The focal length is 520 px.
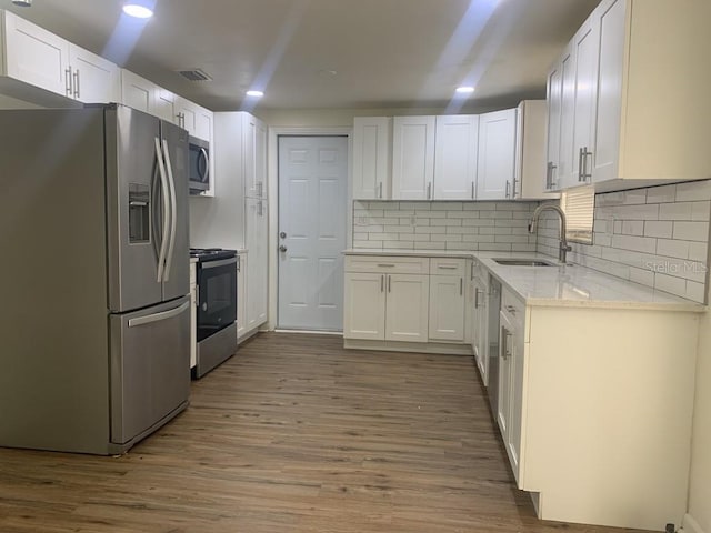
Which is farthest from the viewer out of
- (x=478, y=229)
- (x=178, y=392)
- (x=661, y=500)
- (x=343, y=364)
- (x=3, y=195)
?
(x=478, y=229)

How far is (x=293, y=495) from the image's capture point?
2.29 meters

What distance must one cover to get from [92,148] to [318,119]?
124 inches

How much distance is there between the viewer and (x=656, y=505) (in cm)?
205

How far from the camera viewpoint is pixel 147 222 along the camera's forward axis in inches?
109

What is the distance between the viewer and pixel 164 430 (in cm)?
298

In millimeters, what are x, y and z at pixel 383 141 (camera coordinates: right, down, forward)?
(271, -1196, 4973)

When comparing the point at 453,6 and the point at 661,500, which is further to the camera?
the point at 453,6

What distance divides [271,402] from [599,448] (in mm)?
2078

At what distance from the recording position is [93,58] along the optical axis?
10.1 feet

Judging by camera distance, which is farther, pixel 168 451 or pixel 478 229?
pixel 478 229

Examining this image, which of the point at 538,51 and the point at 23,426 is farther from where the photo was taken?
the point at 538,51

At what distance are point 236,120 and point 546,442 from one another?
12.4 ft

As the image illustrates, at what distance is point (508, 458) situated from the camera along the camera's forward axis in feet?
8.45

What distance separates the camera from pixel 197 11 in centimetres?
280

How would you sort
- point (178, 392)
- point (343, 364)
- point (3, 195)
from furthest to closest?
point (343, 364)
point (178, 392)
point (3, 195)

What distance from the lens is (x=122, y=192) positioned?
2553 millimetres

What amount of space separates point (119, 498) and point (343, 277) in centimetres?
332

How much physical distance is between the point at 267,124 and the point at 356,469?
3.90 meters

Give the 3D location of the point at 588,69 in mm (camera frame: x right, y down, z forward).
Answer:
(1075, -911, 2400)

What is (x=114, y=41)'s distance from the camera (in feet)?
10.8

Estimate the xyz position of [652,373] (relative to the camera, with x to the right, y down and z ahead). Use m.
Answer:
(1.15, 0.42, 2.02)

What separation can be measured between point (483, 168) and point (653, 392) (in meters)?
3.10
